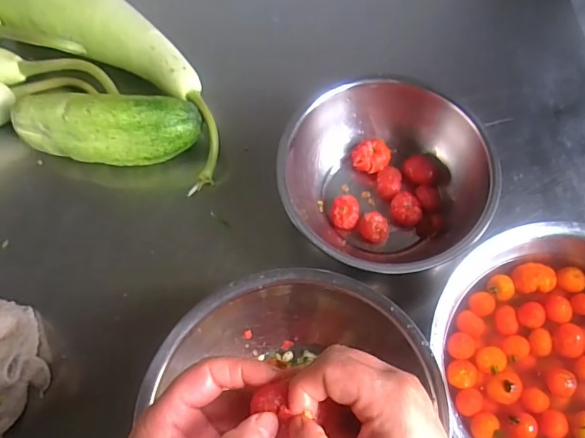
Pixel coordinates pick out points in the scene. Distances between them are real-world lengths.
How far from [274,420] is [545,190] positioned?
43.5 centimetres

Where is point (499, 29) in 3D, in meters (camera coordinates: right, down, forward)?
(0.266, -0.240, 0.604)

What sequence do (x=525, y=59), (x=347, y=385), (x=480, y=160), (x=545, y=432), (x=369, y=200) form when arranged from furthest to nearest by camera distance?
(x=525, y=59), (x=369, y=200), (x=480, y=160), (x=545, y=432), (x=347, y=385)

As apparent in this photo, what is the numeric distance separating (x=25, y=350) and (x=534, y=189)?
55.5cm

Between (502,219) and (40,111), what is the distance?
50.5 centimetres

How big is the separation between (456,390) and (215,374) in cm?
24.8

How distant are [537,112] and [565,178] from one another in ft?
0.305

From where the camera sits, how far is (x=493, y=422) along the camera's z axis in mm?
385

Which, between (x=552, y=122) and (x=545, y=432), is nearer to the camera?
(x=545, y=432)

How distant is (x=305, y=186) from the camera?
0.519m

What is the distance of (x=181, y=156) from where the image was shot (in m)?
0.583

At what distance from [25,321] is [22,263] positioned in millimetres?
76

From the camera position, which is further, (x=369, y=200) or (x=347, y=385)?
(x=369, y=200)

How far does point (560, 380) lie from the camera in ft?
1.285

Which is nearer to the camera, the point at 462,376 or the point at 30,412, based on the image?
the point at 462,376

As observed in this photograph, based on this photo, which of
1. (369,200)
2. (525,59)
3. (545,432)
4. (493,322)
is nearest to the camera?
(545,432)

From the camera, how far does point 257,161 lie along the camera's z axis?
0.566 meters

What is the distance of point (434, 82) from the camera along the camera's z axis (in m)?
0.607

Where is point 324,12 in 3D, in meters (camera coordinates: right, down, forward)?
(0.047, -0.276, 0.669)

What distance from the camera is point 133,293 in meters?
0.516

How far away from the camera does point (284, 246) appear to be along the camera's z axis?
509mm

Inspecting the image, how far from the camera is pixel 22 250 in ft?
1.798

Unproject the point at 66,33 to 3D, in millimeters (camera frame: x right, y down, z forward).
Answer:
(-248, -205, 593)
